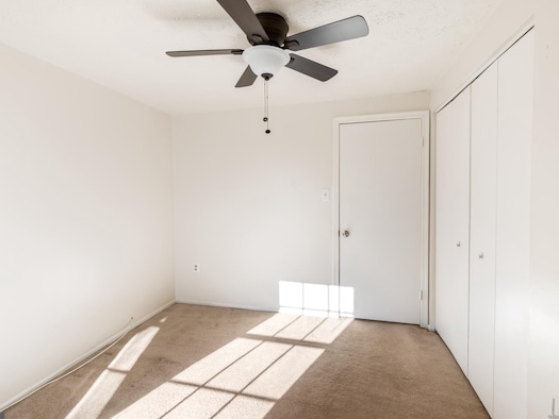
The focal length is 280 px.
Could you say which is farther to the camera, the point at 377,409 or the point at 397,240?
the point at 397,240

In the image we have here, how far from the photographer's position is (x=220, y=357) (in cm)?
237

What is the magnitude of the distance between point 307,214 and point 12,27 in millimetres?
2708

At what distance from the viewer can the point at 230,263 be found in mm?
3427

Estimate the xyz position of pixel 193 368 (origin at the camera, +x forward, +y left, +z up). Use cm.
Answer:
(222, 69, -127)

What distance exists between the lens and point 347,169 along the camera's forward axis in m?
3.04

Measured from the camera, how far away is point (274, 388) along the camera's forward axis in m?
2.00

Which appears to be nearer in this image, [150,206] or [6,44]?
[6,44]

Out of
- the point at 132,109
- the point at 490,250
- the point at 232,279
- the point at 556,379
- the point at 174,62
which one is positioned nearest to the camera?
the point at 556,379

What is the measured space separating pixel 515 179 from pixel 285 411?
6.10 ft

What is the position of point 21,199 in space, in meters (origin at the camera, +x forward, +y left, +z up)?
(1.88, 1.77, 0.07)

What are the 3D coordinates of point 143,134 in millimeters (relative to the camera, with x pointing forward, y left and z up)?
(3022, 1489, 816)

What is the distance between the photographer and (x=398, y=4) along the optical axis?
153 centimetres

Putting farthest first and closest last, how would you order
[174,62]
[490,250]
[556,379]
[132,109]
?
1. [132,109]
2. [174,62]
3. [490,250]
4. [556,379]

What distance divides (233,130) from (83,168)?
63.6 inches

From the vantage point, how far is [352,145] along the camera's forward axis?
9.89ft

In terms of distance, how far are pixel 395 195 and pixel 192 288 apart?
8.70ft

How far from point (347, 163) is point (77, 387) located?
301 centimetres

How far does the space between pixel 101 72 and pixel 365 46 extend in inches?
81.4

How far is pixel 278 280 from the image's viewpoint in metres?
3.29

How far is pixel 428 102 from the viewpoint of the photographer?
2.88 m

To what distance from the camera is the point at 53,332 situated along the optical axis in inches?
82.3

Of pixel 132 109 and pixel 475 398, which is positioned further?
pixel 132 109
